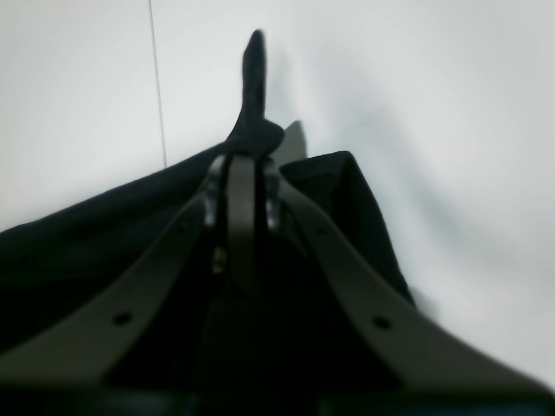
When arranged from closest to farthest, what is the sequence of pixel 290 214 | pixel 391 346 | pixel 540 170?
pixel 391 346, pixel 290 214, pixel 540 170

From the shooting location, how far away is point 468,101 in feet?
0.67

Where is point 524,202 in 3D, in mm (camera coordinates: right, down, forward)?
(142, -3, 196)

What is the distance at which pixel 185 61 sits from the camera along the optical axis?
23.8 centimetres

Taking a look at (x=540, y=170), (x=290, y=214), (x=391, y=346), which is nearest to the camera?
(x=391, y=346)

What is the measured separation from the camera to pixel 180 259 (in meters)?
0.07

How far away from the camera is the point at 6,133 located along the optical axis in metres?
0.25

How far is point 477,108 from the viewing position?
0.20m

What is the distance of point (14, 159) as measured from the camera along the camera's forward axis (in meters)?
0.24

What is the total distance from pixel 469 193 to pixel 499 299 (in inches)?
2.50

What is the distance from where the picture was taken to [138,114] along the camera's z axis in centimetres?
23.3

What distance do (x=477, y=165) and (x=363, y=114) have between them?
0.07 meters

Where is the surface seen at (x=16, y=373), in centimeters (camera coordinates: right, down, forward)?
(-3.9, 2.4, 4.3)

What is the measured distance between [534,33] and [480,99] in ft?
0.16

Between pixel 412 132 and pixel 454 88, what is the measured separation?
3.7 centimetres

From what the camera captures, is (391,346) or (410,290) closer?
(391,346)

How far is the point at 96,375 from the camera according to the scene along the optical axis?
44mm

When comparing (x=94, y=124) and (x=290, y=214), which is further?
(x=94, y=124)

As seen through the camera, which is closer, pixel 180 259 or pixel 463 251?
pixel 180 259

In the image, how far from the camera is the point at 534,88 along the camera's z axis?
0.650 ft

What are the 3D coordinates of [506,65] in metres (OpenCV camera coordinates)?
(0.137, -0.086, 0.202)

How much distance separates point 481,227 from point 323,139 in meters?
0.11

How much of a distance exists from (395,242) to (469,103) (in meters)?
0.10
